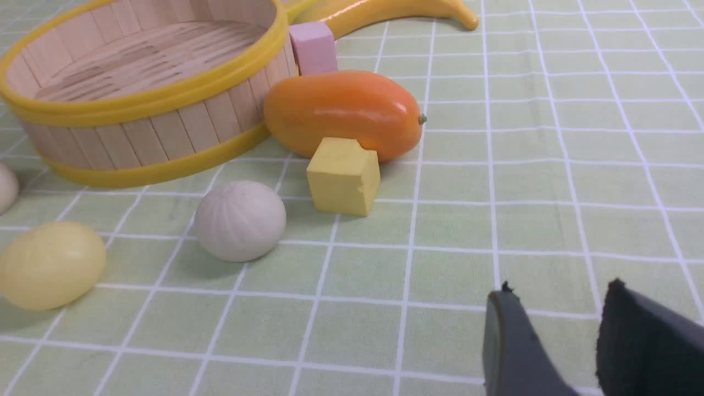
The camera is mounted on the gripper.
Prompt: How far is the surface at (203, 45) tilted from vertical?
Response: 89°

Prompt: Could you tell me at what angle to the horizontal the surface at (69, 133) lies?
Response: 89°

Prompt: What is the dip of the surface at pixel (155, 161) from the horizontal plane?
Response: 89°

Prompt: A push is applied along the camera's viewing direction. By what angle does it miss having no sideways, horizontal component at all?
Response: 48°

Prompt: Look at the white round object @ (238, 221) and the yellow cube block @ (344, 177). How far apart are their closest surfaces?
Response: 2.1 centimeters

